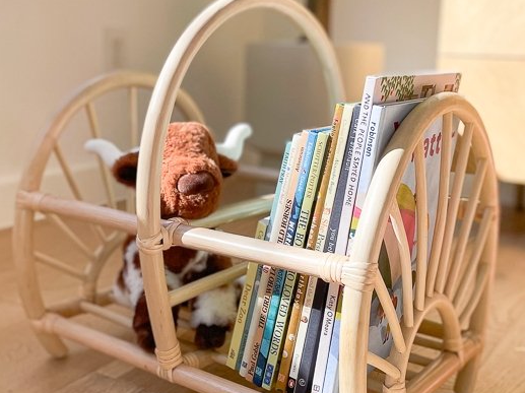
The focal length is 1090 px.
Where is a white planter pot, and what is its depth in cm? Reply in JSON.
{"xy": [299, 86], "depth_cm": 193.3}
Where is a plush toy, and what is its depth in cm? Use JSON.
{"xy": [186, 203], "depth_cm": 102.1}
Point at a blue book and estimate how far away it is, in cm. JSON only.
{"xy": [283, 272], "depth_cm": 100.6}
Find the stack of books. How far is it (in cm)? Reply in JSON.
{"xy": [328, 222], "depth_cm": 96.8}
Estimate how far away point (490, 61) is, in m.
1.720
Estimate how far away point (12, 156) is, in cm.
177.9
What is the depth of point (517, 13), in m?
1.678
